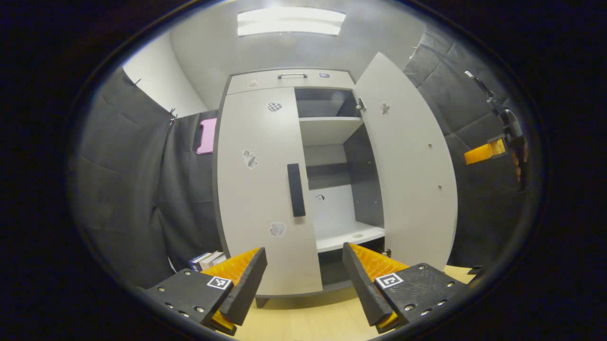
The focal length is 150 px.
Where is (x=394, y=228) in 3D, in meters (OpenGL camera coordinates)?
(0.309, -0.211, -0.397)

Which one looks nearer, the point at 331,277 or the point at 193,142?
the point at 331,277

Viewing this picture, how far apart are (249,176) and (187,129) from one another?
100.9cm

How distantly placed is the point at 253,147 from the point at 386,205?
49.0cm

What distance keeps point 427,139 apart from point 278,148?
41.2 centimetres

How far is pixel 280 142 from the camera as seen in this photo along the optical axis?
0.460 meters

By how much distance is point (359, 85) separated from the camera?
18.53 inches

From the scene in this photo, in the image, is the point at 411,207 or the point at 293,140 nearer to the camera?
the point at 411,207

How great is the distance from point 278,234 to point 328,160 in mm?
518

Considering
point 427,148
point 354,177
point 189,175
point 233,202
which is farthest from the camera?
point 189,175

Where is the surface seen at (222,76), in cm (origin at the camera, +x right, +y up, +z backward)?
(-125.9, 175.2, -172.2)

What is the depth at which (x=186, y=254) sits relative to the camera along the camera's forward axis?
73.1 cm

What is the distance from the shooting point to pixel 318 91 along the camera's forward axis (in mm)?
552

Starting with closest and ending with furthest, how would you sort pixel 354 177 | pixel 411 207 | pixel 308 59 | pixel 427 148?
pixel 427 148
pixel 411 207
pixel 354 177
pixel 308 59

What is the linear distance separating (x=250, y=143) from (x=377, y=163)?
1.430ft

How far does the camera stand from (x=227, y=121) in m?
0.457

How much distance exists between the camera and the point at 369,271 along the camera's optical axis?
0.083m

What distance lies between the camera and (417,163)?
0.969 feet

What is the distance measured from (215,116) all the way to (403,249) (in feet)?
4.729

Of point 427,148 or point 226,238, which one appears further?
point 226,238

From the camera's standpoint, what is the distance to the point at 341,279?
0.491 m

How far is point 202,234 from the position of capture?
2.758 feet

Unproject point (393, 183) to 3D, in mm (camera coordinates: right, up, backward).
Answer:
(288, -42, -408)
